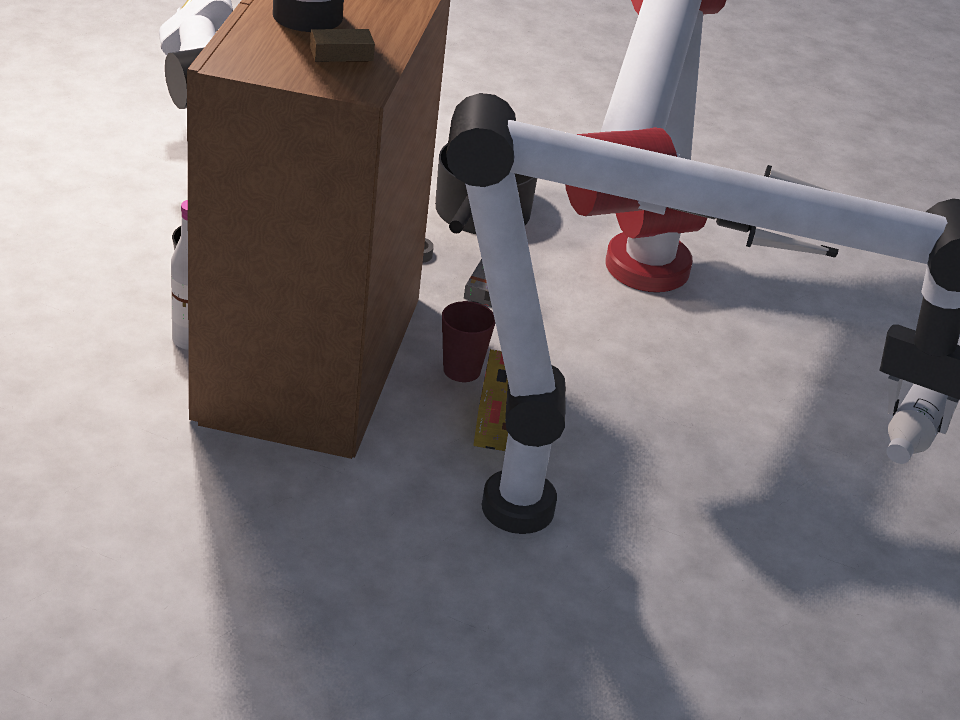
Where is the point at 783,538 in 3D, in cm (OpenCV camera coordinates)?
(40.8, 24.0, 208.4)

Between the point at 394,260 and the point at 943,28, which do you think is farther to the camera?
the point at 943,28

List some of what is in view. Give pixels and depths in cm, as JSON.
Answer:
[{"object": "cup", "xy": [465, 339], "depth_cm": 221.2}]

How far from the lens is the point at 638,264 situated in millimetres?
2509

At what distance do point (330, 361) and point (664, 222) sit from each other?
680 mm

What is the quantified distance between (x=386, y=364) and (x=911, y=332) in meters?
0.747

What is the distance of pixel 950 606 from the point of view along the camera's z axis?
2.017 meters

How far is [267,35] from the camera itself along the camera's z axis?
74.77 inches

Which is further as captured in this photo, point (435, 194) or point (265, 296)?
point (435, 194)

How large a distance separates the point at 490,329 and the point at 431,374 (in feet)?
0.408

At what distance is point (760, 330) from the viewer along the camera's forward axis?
8.076ft

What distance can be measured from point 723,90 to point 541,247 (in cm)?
74.2

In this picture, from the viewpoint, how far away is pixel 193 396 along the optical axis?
210.9cm

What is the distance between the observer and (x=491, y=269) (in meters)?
1.810

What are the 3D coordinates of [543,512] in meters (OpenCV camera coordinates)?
(0.083, 0.199, 2.023)

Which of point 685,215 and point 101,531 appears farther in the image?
point 685,215

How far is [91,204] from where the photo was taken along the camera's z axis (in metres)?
2.534

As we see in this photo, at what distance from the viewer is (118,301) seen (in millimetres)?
2335
